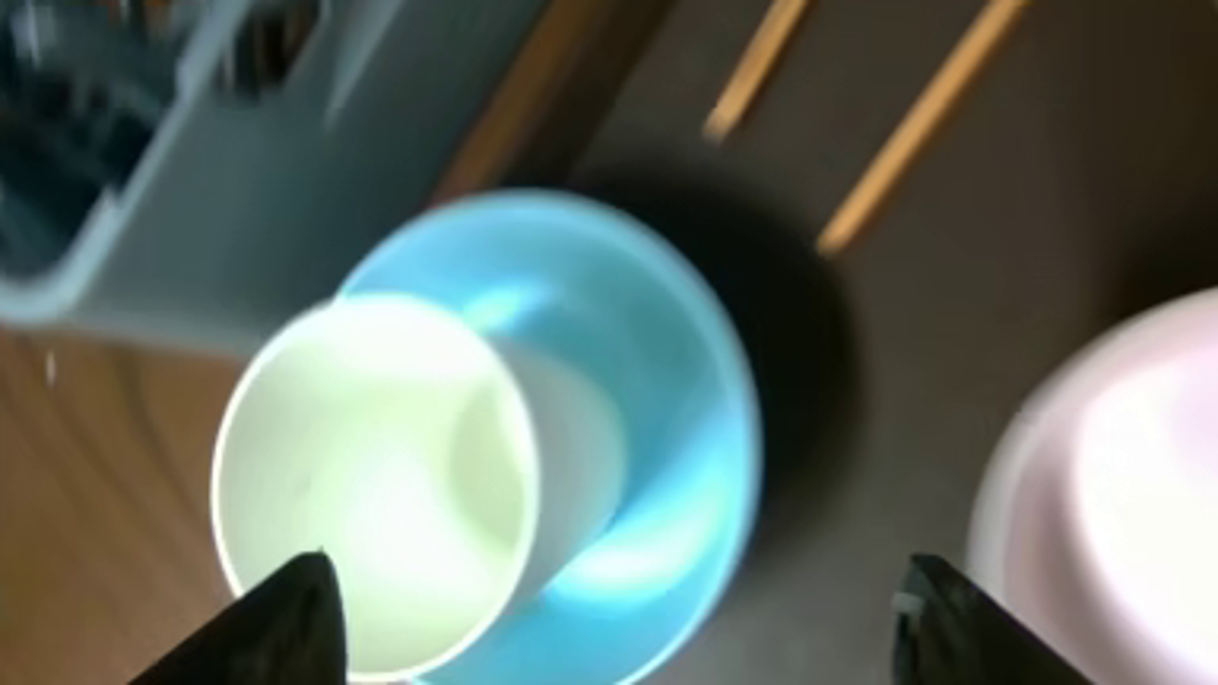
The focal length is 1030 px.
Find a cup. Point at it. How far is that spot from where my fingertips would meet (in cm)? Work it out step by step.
Where the fingertips would meet: pixel (603, 646), depth ≈ 9.5 cm
Cup: pixel (420, 445), depth ≈ 20.7 cm
Forward = object depth - fingertip depth = 20.7 - 9.5 = 11.2 cm
Right of the fingertips ≈ -3.7 cm
Down from the fingertips ≈ 0.1 cm
Total distance = √(forward² + right² + down²) = √(11.2² + (-3.7)² + 0.1²) = 11.8 cm
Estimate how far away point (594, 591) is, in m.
0.27
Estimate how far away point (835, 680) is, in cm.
25.5
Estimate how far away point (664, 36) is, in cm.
29.1
